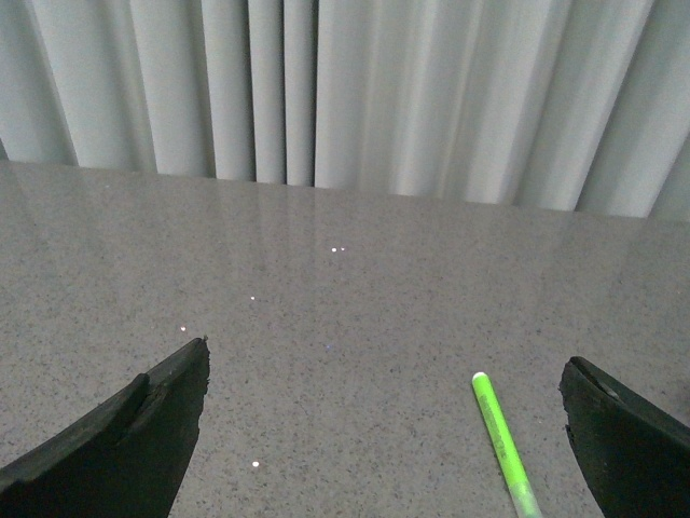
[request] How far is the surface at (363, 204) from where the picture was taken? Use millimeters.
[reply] 668 mm
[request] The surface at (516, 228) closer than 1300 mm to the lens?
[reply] Yes
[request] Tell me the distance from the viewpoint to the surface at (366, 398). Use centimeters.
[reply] 35.8 cm
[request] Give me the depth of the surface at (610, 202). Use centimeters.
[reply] 69.3 cm
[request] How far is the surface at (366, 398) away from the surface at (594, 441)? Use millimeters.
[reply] 284 mm
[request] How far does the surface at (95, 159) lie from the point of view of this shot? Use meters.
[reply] 0.732 m
